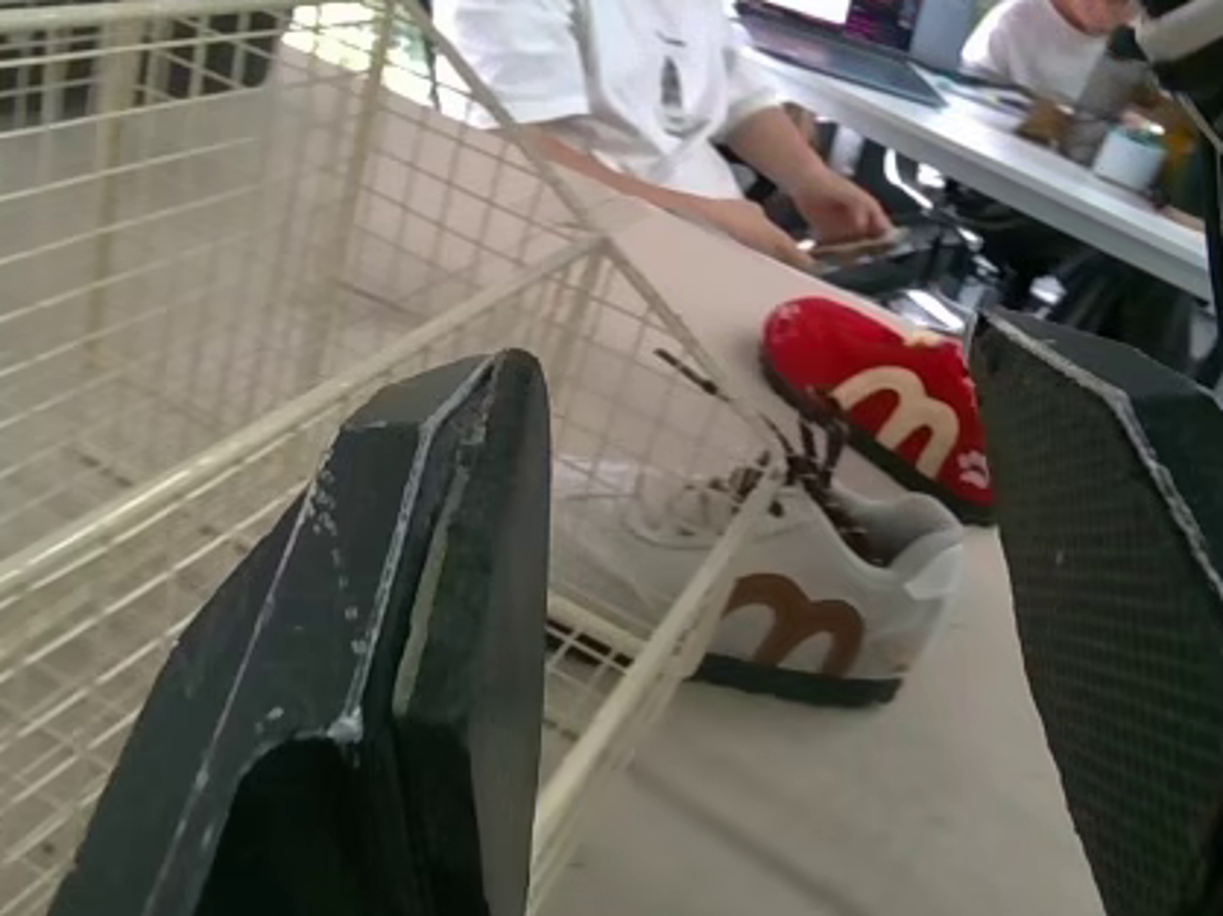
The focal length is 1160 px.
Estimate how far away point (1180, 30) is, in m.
0.298
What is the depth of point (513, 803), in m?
0.071
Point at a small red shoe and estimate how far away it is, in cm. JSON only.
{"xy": [899, 387], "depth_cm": 55.0}
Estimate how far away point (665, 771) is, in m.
0.332
